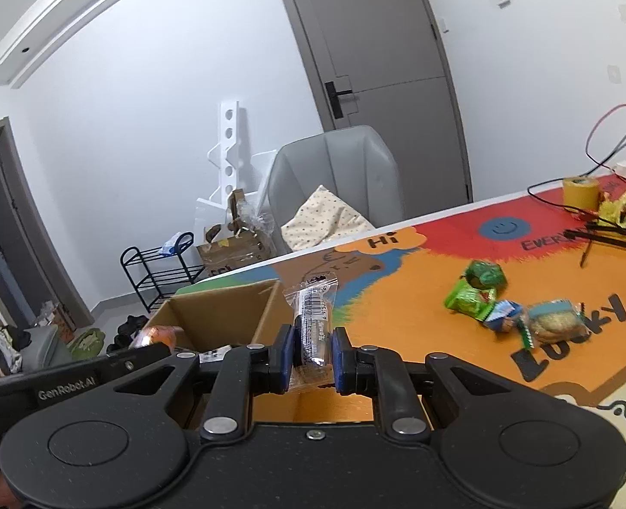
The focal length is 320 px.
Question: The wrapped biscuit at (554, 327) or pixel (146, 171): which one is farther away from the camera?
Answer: pixel (146, 171)

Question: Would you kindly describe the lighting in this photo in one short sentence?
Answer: The room is brightly and fairly evenly lit.

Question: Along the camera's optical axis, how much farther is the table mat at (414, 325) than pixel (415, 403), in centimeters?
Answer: 29.3

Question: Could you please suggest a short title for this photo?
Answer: Gripper Holding a Wrapped Snack

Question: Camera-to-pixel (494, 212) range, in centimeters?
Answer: 54.6

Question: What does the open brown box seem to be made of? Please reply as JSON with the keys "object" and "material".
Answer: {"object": "open brown box", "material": "cardboard"}

